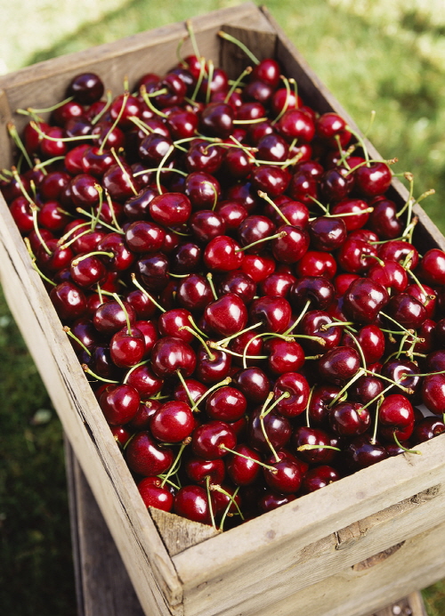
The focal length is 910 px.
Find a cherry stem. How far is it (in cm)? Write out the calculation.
Location: (210, 501)
Edges: (206, 475), (215, 530)
Span in pixels = sqrt((215 - 206)^2 + (530 - 475)^2) = 56 px
Actual span: about 2.8 cm
Depth = focal length * actual span / span in pixels = 910 * 2.8 / 56 = 45.5 cm
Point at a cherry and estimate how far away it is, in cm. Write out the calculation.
Location: (365, 300)
Edges: (351, 319), (377, 282)
Span in pixels = sqrt((377 - 351)^2 + (319 - 282)^2) = 45 px
Actual span: about 2.4 cm
Depth = focal length * actual span / span in pixels = 910 * 2.4 / 45 = 48.5 cm
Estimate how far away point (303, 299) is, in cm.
50.3
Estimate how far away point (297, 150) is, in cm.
58.0
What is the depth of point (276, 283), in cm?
51.6
